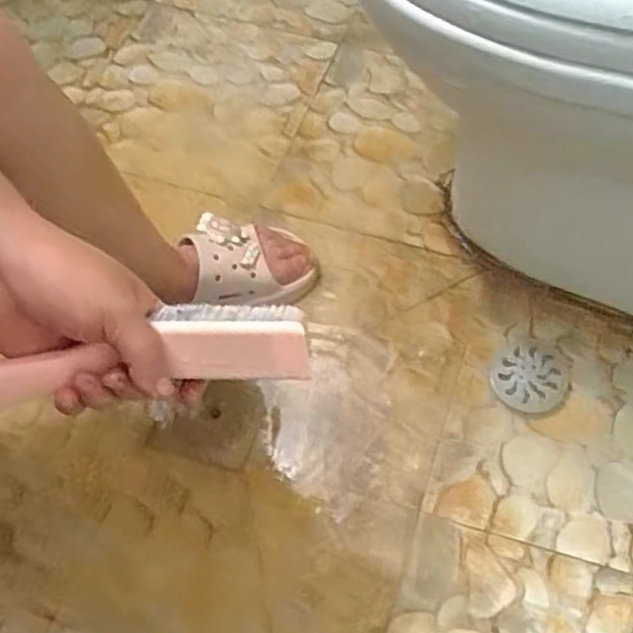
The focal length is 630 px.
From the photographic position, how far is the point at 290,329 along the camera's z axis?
33.2cm

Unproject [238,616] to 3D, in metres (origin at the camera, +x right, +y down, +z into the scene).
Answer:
(-0.066, 0.281, 0.614)

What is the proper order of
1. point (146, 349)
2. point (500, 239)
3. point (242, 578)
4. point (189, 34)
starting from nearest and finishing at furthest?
point (146, 349)
point (242, 578)
point (500, 239)
point (189, 34)

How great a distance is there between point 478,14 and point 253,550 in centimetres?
51.9

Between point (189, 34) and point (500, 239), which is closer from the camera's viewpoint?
point (500, 239)

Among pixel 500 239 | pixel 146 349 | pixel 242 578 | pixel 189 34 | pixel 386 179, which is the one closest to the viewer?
pixel 146 349

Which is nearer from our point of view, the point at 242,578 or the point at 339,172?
the point at 242,578

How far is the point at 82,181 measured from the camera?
0.52 meters

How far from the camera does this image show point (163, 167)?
847mm

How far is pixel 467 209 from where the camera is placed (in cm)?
70.6

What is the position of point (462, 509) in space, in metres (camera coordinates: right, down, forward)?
(0.149, 0.193, 0.615)

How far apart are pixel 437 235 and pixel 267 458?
0.32m

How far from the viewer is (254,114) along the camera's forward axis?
0.86 m

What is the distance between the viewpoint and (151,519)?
0.66 metres

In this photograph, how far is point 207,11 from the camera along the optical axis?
95.3cm

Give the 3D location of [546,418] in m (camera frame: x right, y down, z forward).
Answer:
(0.247, 0.108, 0.636)

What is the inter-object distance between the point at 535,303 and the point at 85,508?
516 millimetres

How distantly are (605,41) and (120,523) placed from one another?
602mm

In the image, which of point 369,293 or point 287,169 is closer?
point 369,293

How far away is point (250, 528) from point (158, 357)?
360 mm

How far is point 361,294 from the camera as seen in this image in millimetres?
735

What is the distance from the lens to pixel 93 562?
0.65 metres

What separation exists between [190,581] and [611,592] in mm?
401
